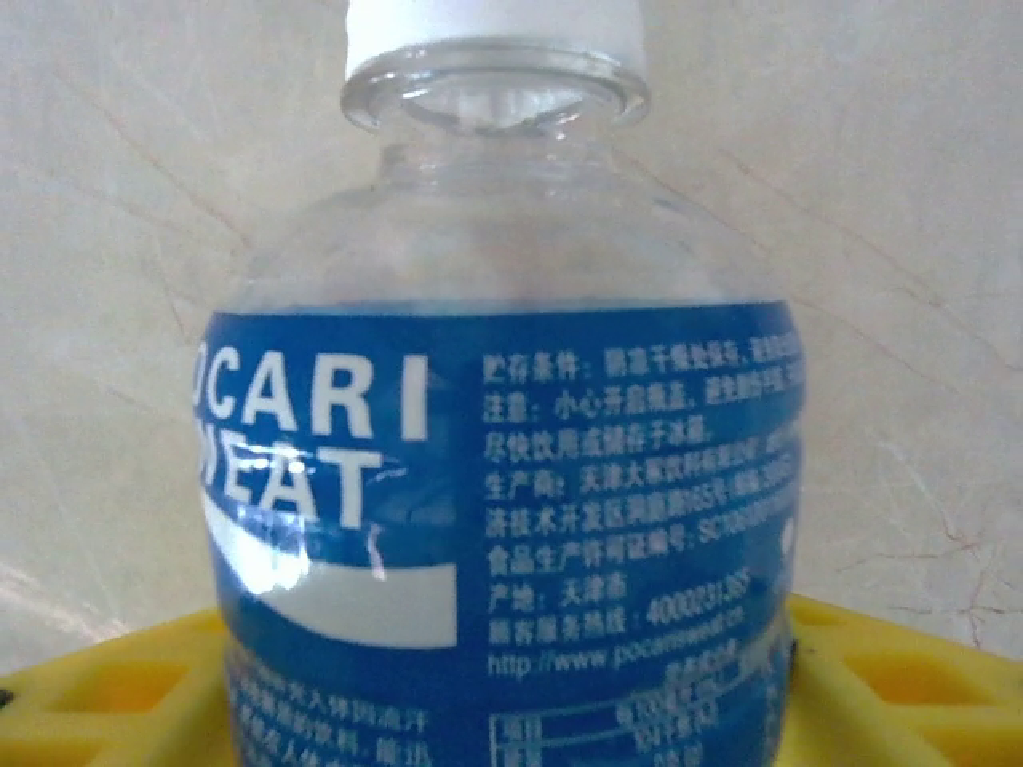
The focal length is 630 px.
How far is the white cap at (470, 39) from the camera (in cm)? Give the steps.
True size ≈ 3.5 cm
Edges: (349, 39), (643, 39)
Size in the image = 643 − 349 = 294 px
Depth = focal length × true size / size in the image = 630 × 3.5 / 294 = 7.5 cm
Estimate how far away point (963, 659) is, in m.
0.068
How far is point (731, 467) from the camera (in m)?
0.060
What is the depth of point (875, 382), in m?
0.111
